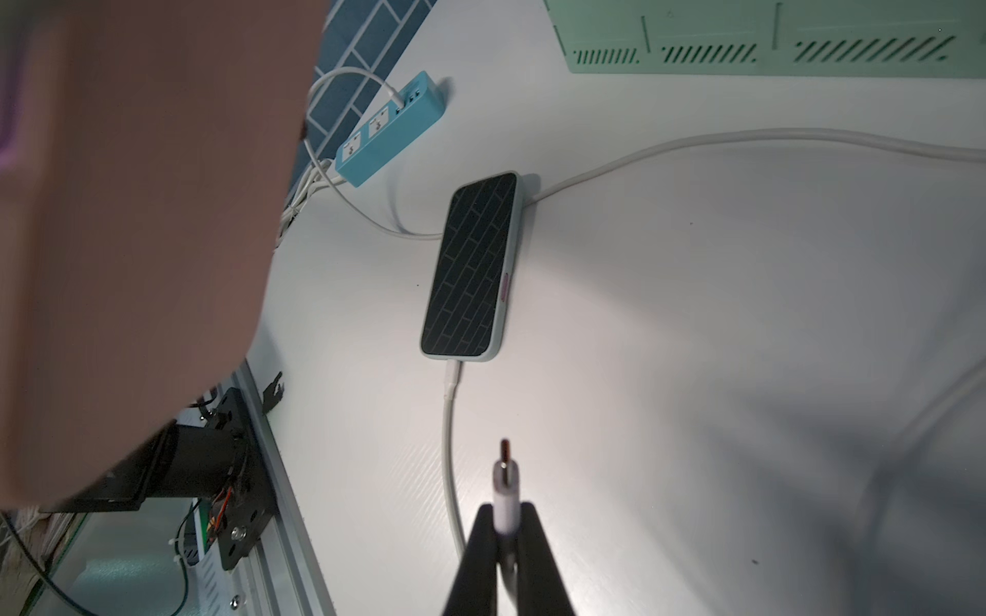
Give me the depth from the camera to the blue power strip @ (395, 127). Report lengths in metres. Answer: I'd say 0.409 m.
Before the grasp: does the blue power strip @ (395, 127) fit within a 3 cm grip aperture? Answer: no
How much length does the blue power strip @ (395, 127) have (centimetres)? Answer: Somewhere around 15.9 cm.
